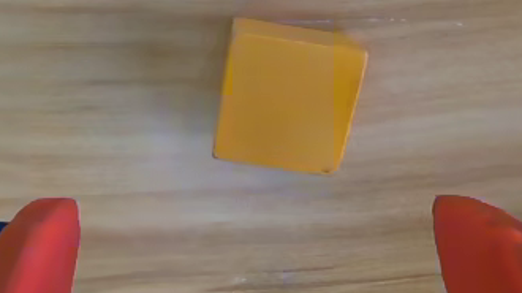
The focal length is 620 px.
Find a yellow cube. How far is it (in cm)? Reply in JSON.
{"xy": [293, 79], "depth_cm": 18.0}
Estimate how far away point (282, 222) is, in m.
0.240
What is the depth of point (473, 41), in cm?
21.4
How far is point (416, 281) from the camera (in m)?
0.248
